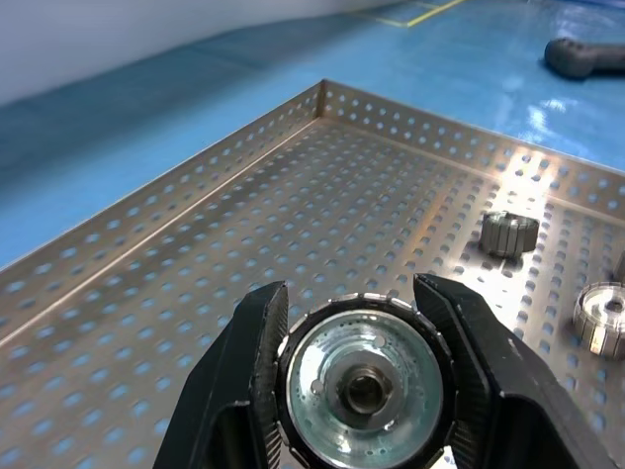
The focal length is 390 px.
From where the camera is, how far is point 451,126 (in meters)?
0.334

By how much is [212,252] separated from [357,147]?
0.567 ft

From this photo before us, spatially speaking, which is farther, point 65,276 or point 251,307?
point 65,276

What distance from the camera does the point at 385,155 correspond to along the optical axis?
346mm

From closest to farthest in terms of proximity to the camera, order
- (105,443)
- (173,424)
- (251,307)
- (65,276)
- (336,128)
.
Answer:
(173,424) < (251,307) < (105,443) < (65,276) < (336,128)

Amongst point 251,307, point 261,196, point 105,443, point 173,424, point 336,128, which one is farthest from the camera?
point 336,128

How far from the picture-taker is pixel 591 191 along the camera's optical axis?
0.979 ft

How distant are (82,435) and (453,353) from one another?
0.168 meters

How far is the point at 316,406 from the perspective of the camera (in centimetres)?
7.6

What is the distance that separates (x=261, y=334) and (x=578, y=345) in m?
0.215

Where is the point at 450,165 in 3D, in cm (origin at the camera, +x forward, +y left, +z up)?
(34.3, -12.2, 6.1)

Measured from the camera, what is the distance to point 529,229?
247 millimetres

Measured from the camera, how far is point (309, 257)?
248mm

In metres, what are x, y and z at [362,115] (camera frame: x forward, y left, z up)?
(0.370, -0.047, 0.113)

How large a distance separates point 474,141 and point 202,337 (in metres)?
0.268

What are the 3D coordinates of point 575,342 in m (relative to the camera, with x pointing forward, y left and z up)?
(0.214, -0.147, -0.061)

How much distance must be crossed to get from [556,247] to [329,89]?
9.39 inches

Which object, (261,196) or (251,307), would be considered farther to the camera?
(261,196)

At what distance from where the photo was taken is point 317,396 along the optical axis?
76 millimetres

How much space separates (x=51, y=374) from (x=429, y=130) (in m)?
0.322

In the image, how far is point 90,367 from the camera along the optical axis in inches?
7.38

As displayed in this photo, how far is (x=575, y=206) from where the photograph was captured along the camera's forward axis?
1.008 feet

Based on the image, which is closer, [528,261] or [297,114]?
[528,261]
